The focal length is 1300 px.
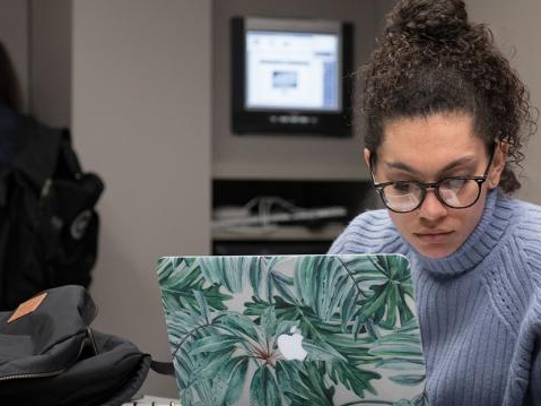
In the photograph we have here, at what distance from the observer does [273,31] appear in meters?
4.60

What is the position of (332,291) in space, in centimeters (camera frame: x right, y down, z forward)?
(7, 10, 150)

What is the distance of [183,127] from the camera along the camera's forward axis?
13.9ft

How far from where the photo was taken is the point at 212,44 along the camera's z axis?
4.56 m

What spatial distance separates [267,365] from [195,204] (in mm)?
2719

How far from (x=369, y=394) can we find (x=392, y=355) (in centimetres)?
6

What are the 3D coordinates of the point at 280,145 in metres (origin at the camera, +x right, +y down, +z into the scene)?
(0.04, -0.20, 4.62)

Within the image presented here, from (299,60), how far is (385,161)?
9.13ft

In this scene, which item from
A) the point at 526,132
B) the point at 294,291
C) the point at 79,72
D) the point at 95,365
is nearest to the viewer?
the point at 294,291

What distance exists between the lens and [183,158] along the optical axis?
13.9 feet

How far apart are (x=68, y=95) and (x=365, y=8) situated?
124cm

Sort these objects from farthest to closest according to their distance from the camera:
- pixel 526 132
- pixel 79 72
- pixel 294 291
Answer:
pixel 79 72 → pixel 526 132 → pixel 294 291

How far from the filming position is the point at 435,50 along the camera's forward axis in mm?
1969

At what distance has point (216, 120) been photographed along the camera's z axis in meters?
4.54

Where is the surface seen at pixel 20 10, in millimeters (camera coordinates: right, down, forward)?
(-865, -665, 4477)

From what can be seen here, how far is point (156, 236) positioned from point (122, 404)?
236 centimetres

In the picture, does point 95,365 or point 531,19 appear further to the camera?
point 531,19

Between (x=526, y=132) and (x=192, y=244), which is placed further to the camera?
(x=192, y=244)

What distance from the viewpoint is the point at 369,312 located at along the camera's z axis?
1484 mm

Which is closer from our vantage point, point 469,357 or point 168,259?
point 168,259

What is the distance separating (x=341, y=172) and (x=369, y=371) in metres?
3.17

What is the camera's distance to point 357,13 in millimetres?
4761

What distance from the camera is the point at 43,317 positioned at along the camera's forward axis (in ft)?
6.39
